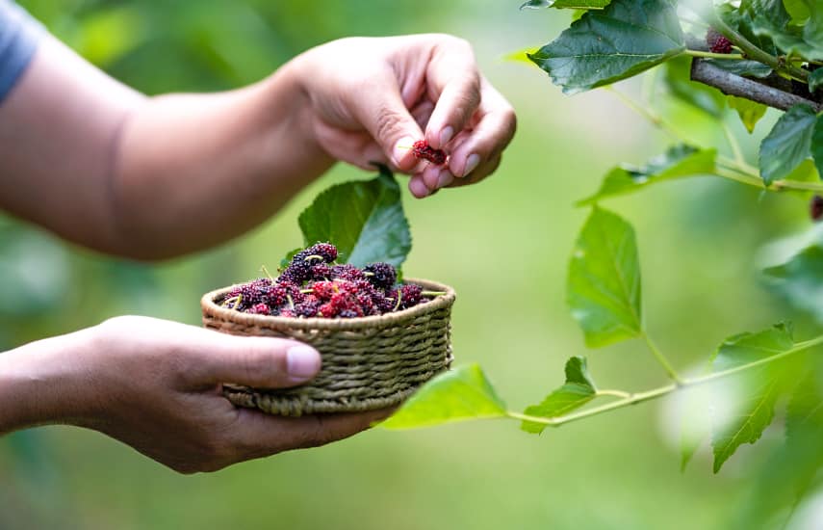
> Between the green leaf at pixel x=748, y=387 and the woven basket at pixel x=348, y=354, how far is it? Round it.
Taking depth into account, the woven basket at pixel x=348, y=354 and the green leaf at pixel x=748, y=387 are 26 cm apart.
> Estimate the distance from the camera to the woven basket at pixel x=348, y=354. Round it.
The camera sees the woven basket at pixel x=348, y=354 at a depth of 84 cm.
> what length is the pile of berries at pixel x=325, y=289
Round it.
The overall length of the pile of berries at pixel x=325, y=289 works out to 13 cm.
